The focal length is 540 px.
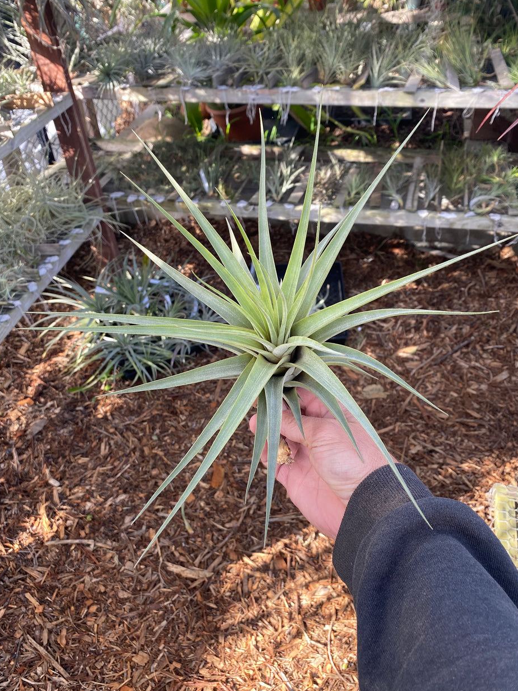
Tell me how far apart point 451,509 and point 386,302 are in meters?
2.08

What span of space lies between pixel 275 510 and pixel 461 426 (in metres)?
0.92

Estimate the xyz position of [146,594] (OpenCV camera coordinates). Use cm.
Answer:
(-41, 91, 194)

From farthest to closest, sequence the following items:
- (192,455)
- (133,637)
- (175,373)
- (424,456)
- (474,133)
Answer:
(474,133) → (175,373) → (424,456) → (133,637) → (192,455)

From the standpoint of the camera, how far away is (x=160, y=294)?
2.91 metres

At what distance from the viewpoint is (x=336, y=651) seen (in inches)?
68.9

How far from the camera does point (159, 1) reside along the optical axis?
354 centimetres

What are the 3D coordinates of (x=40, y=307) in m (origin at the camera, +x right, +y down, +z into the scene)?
(-1.23, -0.21, 3.08)

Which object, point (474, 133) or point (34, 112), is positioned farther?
point (474, 133)

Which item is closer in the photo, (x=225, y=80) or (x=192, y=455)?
(x=192, y=455)

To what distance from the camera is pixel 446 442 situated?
2313 mm

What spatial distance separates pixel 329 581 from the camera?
1937 mm

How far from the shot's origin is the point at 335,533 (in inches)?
59.3

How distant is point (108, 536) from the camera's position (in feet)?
6.90

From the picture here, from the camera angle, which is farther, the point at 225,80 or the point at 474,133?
the point at 474,133

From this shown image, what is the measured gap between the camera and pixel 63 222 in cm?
281

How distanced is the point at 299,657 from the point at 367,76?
2432 mm

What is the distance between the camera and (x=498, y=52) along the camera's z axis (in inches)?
98.7

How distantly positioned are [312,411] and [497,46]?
216cm

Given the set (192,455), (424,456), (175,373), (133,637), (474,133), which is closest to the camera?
(192,455)

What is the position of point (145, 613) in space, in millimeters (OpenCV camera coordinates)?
(-403, 953, 1888)

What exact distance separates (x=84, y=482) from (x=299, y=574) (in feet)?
3.23

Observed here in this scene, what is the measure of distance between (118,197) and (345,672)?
8.59 feet
